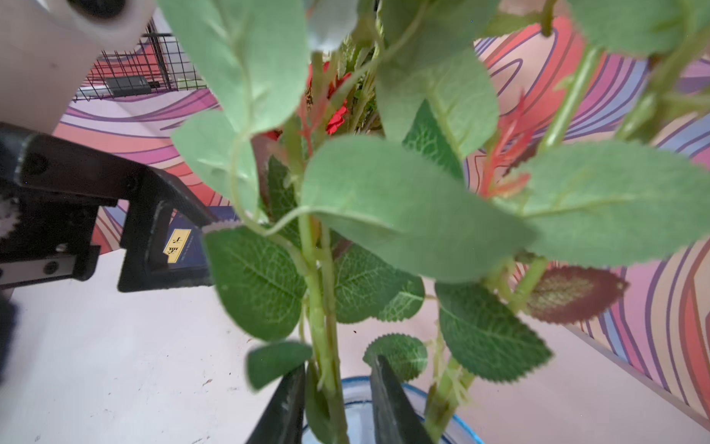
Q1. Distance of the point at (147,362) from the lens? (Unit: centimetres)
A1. 31.3 centimetres

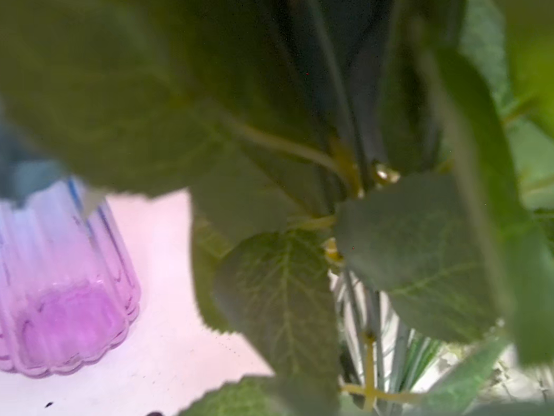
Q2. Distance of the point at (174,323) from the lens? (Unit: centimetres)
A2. 34.3 centimetres

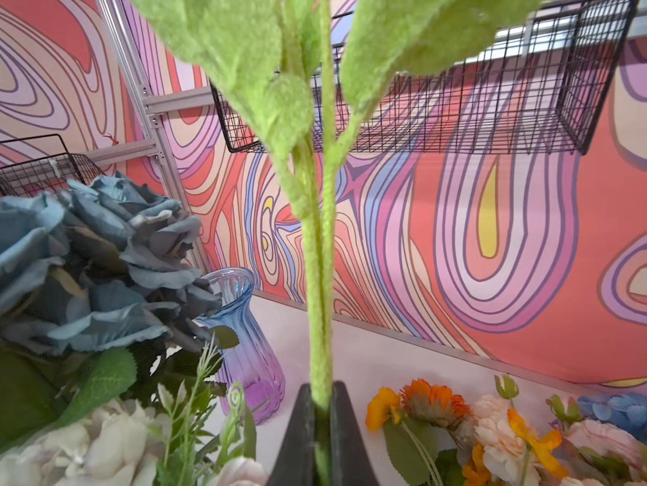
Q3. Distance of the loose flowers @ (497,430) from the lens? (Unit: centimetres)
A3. 29.8 centimetres

